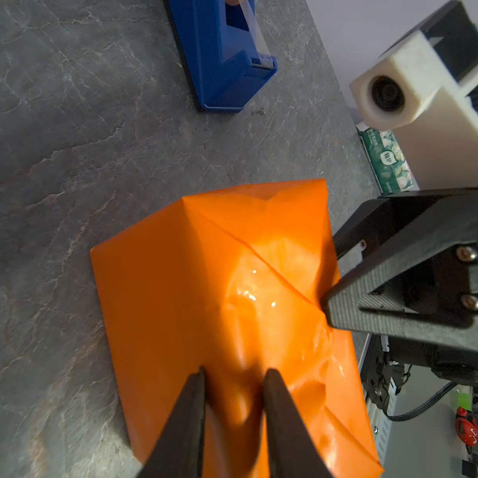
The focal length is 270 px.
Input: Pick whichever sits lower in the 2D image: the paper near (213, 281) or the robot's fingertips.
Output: the robot's fingertips
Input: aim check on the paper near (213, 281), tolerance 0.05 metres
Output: yes
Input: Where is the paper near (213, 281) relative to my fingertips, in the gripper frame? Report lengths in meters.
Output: 0.004 metres left, then 0.035 metres up, then 0.012 metres forward
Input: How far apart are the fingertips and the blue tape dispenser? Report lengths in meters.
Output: ~0.239 metres
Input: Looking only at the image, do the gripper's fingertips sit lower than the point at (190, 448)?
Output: no
